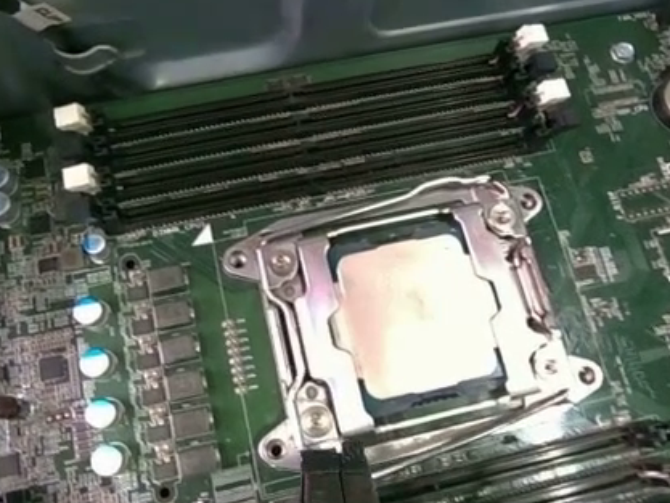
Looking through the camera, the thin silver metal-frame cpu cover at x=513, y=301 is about 0.19 meters away.
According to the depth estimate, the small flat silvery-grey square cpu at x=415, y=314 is 0.19 meters from the camera.
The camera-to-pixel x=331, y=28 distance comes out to 0.20 meters.
